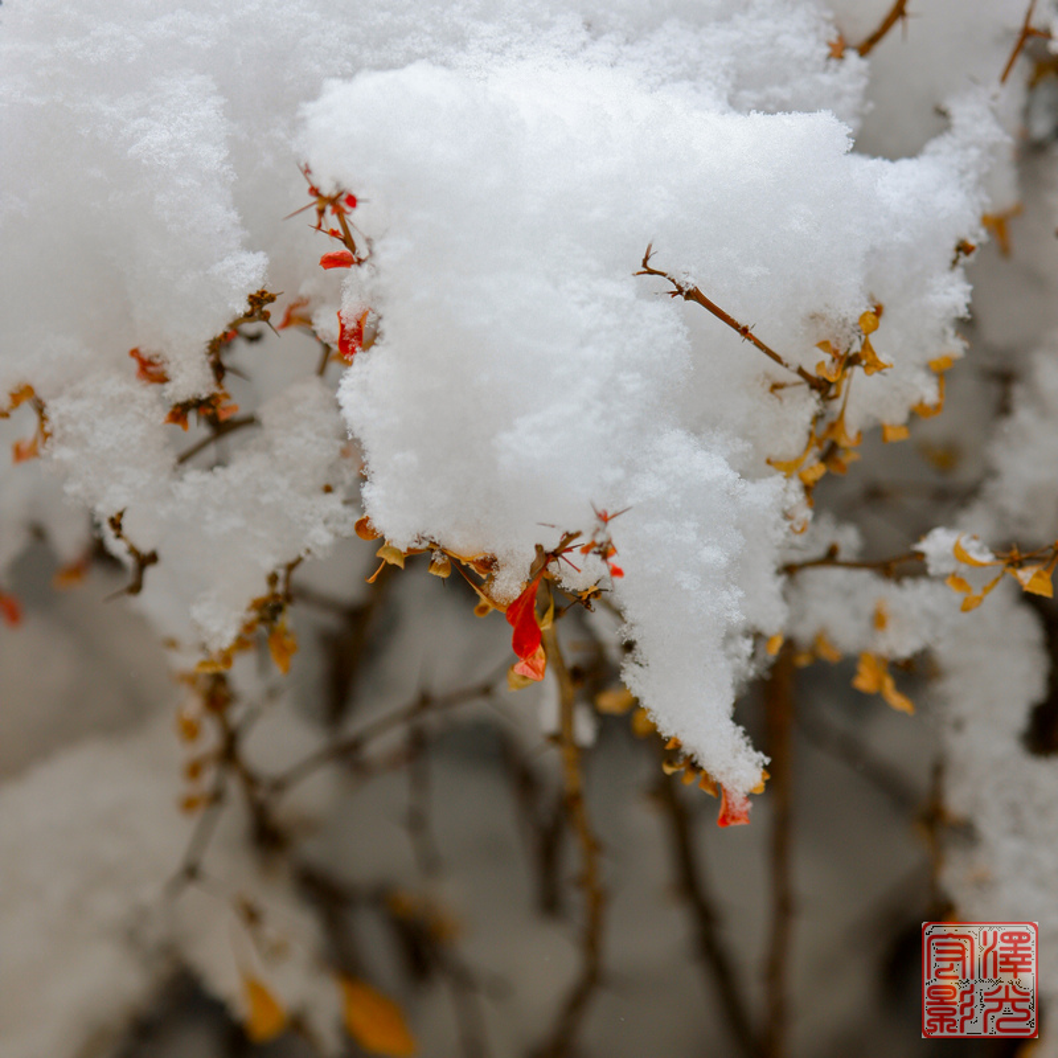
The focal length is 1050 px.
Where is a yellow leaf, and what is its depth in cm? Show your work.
Location: (262, 1012)
Edge pixels: (251, 977), (270, 1038)
Size in pixels = √((270 − 251)² + (1038 − 977)²) = 64 px
Real size ≈ 1.6 cm
Depth = focal length × real size ÷ size in pixels = 1050 × 1.6 ÷ 64 = 26.2 cm
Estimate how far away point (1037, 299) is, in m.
0.247
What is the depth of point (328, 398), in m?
0.189
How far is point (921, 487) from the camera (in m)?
0.267
